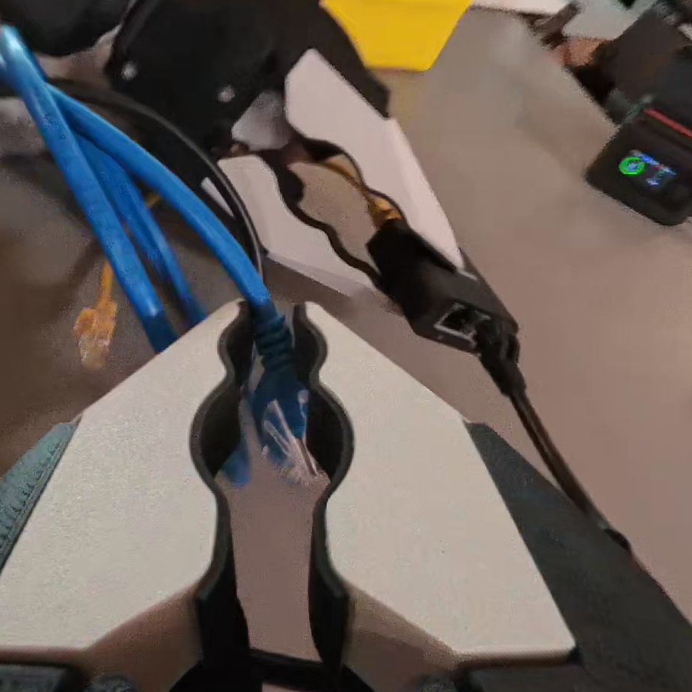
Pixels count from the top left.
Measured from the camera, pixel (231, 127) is 9.8 in away.
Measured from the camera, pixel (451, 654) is 2.5 in away.
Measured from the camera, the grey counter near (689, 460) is 13.2 in away.
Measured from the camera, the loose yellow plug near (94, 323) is 9.9 in away.
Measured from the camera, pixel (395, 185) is 9.4 in away.
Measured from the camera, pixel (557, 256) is 16.2 in away.
